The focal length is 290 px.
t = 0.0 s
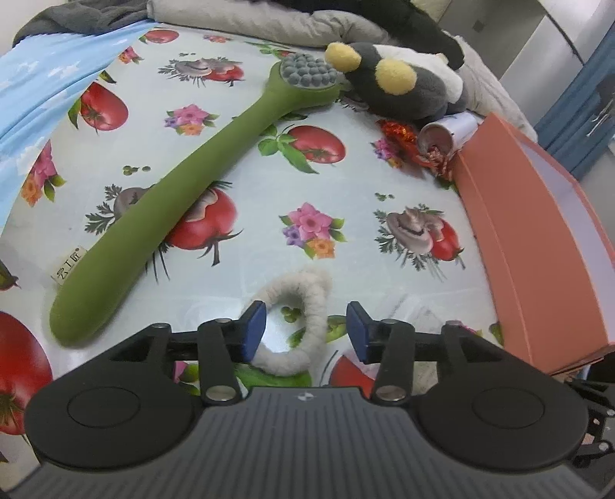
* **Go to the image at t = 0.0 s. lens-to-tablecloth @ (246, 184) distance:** 25 cm.
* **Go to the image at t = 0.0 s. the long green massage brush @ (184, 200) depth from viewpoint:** 20 cm.
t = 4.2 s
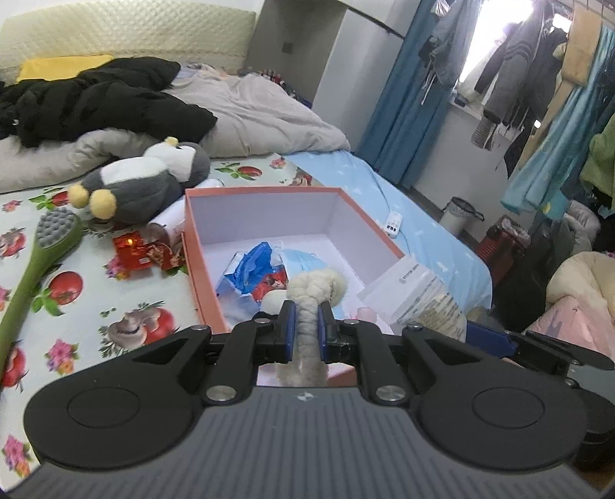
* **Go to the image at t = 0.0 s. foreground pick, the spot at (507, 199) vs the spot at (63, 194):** The spot at (63, 194).
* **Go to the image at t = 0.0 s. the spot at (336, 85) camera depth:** 36 cm.
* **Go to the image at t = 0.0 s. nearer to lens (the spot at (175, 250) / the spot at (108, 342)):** The spot at (108, 342).
